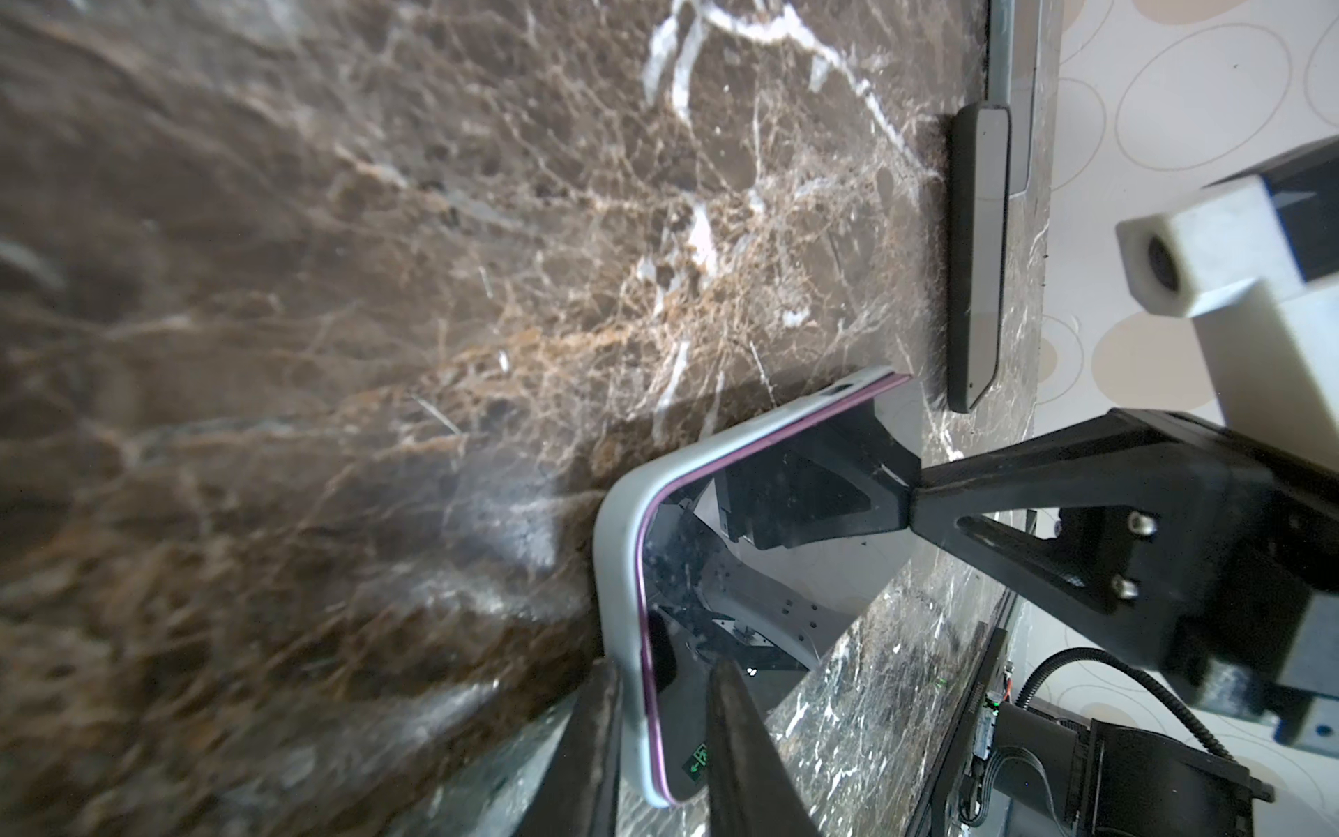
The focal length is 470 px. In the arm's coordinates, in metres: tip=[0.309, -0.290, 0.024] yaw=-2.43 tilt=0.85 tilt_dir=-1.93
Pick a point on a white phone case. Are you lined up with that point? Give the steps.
White phone case: pixel (644, 486)
Going straight down, the gripper lands at: (659, 689)
Error right in the picture ~ -0.001 m
Error up in the picture ~ 0.038 m
Picture right, in the arm's axes = (cos(yaw), sin(yaw)) = (cos(-2.43), sin(-2.43)) = (-0.757, -0.653)
Picture up, in the arm's axes = (-sin(yaw), cos(yaw)) = (0.653, -0.757)
Move = error right * picture right + error up * picture up = -0.001 * (-0.757, -0.653) + 0.038 * (0.653, -0.757) = (0.026, -0.028) m
Goal = tip + move = (0.309, -0.290) + (0.026, -0.028) = (0.335, -0.318) m
Length of the move = sqrt(0.026**2 + (-0.028)**2) = 0.038 m
Lined up (within 0.02 m)? 0.038 >= 0.02, so no
